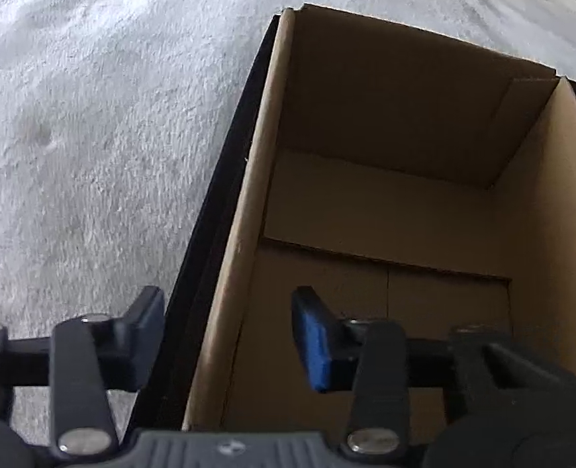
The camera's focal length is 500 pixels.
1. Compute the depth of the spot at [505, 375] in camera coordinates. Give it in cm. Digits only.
8.9
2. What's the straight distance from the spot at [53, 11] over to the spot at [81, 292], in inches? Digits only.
12.8
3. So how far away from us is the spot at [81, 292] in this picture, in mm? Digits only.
225
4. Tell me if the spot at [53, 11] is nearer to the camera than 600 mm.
yes
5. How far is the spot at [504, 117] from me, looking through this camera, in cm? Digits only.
25.1
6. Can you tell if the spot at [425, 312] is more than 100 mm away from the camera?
yes
